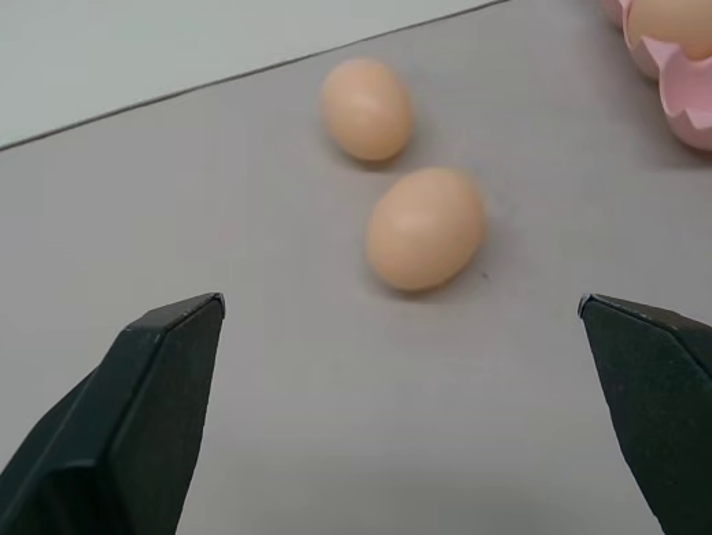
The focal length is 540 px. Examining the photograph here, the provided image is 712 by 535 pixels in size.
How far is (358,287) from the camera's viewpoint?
8.25 inches

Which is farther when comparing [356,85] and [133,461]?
[356,85]

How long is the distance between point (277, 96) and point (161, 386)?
239 mm

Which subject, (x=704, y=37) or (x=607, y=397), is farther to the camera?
(x=704, y=37)

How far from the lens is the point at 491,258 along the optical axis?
0.703 feet

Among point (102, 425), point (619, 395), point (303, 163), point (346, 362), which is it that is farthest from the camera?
point (303, 163)

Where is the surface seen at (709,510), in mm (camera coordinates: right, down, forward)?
(45, 31, 67)

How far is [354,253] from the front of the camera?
0.721ft

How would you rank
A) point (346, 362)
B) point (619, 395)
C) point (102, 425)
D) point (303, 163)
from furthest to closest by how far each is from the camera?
point (303, 163)
point (346, 362)
point (619, 395)
point (102, 425)

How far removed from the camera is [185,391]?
3.16 inches

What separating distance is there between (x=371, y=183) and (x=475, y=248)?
6.5 centimetres

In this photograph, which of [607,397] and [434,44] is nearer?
[607,397]

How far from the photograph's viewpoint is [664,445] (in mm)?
77

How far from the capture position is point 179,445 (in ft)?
0.25

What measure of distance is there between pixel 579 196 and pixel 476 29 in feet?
0.44

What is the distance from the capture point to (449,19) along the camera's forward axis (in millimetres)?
314

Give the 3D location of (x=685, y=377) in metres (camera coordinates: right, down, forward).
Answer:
(0.045, 0.015, 0.073)

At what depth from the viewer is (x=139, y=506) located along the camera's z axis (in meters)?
0.06

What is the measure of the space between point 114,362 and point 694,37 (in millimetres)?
270

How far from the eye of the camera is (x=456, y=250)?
0.19 meters

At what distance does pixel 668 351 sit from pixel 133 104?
291mm

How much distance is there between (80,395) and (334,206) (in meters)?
0.18

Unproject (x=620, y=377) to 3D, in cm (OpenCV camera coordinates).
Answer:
(4.5, 1.9, 9.1)
